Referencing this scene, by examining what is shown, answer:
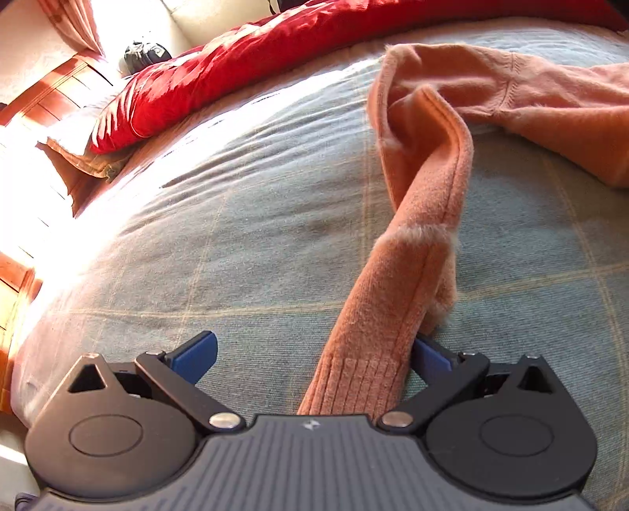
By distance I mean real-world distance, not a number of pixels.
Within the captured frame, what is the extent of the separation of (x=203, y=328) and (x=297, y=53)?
1.912 feet

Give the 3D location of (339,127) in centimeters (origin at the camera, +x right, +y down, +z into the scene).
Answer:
(3.1, -15.9, 30.9)

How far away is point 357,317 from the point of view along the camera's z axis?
12.5cm

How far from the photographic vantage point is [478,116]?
0.194 metres

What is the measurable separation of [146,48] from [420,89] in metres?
1.803

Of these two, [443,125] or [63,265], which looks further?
[63,265]

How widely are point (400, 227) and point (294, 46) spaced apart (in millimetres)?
581

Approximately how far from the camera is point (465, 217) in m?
0.179

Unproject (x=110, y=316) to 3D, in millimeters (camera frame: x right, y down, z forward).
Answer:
(-245, 61, 292)

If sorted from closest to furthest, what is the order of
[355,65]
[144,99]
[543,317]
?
[543,317]
[355,65]
[144,99]

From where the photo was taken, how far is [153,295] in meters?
0.276

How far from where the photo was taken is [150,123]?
0.665 meters

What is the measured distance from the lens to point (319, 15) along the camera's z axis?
463 mm

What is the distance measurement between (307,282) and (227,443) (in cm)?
15.5

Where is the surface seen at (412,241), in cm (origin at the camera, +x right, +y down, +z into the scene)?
(4.5, -1.1, 12.6)

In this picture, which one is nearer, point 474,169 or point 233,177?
point 474,169

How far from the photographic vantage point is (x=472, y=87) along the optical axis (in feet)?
0.674

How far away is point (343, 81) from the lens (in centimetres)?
39.2

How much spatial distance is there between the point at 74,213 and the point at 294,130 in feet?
3.003

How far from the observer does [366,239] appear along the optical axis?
0.204 meters

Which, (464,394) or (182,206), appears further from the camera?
(182,206)

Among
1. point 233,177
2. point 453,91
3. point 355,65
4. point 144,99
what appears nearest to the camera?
point 453,91
